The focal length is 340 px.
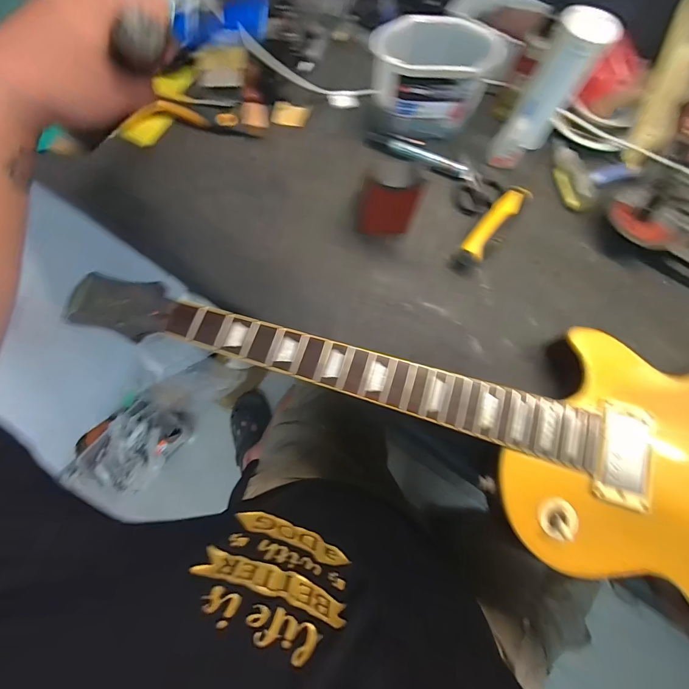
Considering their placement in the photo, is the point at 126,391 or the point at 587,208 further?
the point at 126,391

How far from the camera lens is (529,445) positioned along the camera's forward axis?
0.319m

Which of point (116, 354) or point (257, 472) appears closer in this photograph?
point (257, 472)

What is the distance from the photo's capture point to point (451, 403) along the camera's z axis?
335 millimetres

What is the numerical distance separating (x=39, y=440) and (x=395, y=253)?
3.491 feet

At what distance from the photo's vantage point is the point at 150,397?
40.80 inches

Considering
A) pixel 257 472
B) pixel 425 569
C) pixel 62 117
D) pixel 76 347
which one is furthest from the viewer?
pixel 76 347

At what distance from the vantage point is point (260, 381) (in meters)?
1.099

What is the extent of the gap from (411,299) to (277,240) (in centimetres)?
18.5

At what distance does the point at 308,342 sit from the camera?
361 mm

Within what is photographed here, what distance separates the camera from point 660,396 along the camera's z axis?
0.365m

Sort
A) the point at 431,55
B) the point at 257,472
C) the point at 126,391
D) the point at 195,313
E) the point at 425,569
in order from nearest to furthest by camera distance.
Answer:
the point at 195,313 < the point at 431,55 < the point at 425,569 < the point at 257,472 < the point at 126,391

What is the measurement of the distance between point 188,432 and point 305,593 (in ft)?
3.013

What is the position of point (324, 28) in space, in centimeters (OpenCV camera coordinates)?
(-3.0, -46.6, 49.7)

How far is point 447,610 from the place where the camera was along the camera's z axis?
0.431m

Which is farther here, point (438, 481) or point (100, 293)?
point (438, 481)

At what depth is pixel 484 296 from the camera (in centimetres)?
41.3

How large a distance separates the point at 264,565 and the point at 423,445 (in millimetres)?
864

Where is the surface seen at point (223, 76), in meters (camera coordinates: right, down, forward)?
(-0.165, -0.364, 0.460)

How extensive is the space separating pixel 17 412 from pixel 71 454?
20.1cm

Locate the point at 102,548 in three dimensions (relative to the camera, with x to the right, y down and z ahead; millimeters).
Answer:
(-190, 160, 266)

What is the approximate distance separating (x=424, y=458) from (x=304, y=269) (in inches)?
30.95

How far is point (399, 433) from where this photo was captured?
41.68 inches
